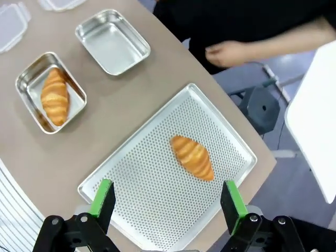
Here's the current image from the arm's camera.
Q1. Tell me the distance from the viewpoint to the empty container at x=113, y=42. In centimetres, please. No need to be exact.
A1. Estimated at 48 centimetres.

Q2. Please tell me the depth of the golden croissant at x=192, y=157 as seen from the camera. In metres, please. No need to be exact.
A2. It's about 0.44 metres away.

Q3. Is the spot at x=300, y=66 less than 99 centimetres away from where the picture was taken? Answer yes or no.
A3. no

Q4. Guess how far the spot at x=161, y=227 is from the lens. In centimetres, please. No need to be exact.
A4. It's 44 centimetres away.

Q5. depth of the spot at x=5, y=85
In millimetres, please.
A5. 383 millimetres from the camera.

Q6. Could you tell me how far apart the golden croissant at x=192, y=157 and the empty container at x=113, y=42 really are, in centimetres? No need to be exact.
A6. 37 centimetres

